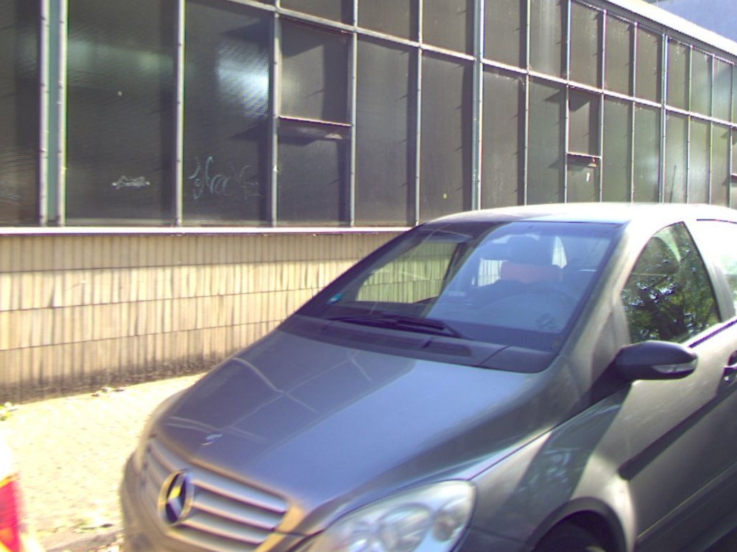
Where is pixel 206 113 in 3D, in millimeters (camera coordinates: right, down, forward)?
(-1352, -1305, 5728)

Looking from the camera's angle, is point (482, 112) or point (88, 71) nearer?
point (88, 71)

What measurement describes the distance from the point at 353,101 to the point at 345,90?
129 millimetres

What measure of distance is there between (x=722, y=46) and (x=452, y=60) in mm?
7883

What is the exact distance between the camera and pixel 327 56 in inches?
264

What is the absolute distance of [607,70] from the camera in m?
10.4

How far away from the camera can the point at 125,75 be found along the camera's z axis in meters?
5.24

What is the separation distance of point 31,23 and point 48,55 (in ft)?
0.76

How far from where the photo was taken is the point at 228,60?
231 inches

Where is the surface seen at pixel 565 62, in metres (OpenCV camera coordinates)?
(2.66, -2.80, 9.66)

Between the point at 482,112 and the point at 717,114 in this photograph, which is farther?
the point at 717,114

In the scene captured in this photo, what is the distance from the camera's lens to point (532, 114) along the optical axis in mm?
9188

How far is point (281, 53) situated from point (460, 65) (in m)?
2.59

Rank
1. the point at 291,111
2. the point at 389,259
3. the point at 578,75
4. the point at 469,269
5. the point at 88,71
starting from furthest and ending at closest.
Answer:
the point at 578,75, the point at 291,111, the point at 88,71, the point at 469,269, the point at 389,259

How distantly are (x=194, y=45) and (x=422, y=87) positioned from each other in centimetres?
284

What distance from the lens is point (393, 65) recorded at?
24.1 ft

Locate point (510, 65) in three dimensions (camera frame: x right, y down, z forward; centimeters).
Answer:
(173, -251, 870)

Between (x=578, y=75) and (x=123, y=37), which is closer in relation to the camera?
(x=123, y=37)

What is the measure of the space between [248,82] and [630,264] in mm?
4000

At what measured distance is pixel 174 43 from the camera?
18.2 feet

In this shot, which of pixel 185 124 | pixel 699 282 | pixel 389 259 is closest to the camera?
pixel 699 282

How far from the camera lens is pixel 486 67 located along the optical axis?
8455mm

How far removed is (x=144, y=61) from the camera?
17.4 ft
